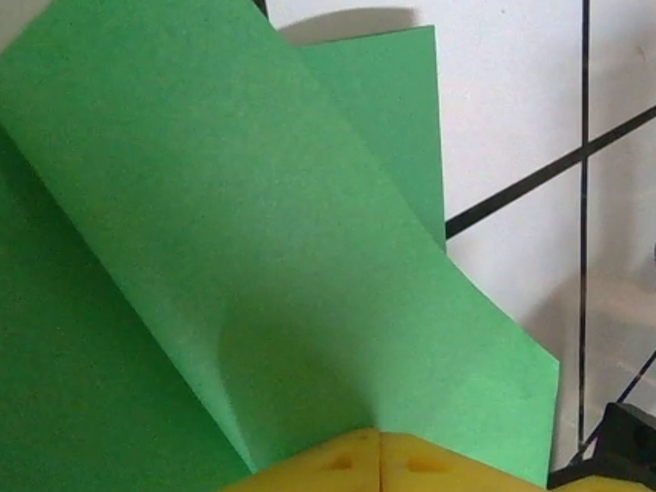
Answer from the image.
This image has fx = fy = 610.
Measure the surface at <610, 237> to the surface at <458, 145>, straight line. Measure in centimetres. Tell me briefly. I get 9.0 cm.
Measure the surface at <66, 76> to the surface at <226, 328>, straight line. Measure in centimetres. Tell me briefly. I get 3.5 cm.
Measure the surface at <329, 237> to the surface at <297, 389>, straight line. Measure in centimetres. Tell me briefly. I get 2.2 cm.
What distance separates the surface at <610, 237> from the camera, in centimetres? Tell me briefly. Depth: 18.1 cm.
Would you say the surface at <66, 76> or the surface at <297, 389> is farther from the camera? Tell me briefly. The surface at <297, 389> lies farther out.
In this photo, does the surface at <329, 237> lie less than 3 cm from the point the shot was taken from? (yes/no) no
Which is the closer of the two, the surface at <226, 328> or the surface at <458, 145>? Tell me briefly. The closer one is the surface at <226, 328>.
